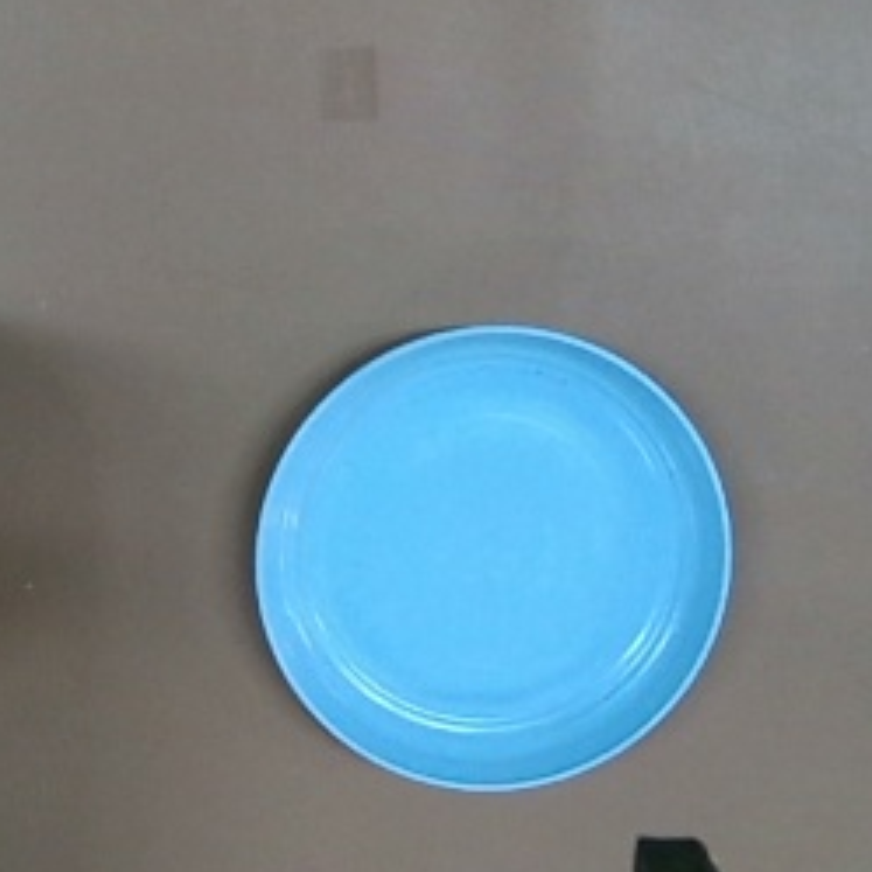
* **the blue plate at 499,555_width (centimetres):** 19.8
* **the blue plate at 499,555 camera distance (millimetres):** 580
